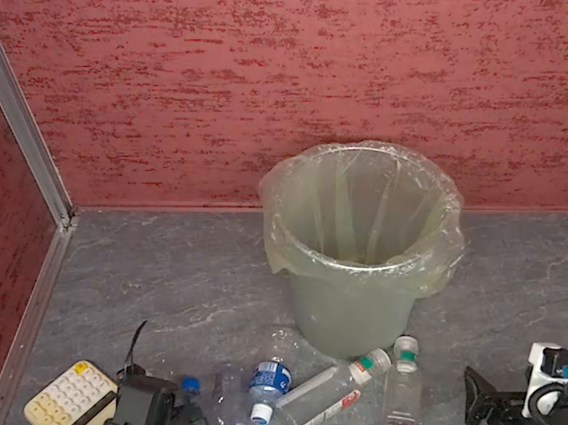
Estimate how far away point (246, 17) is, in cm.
92.8
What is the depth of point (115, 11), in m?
0.928
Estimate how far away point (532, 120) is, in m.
1.084
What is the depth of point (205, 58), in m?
0.982
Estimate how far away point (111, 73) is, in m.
1.019
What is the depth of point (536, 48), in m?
0.969
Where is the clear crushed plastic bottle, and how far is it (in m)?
(230, 388), 0.945 m
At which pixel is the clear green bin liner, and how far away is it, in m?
(393, 212), 0.973 m
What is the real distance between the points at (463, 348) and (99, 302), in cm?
68.3
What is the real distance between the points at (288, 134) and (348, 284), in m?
0.434
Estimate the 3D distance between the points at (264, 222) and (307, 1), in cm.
36.1
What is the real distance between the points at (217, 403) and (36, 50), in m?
0.675
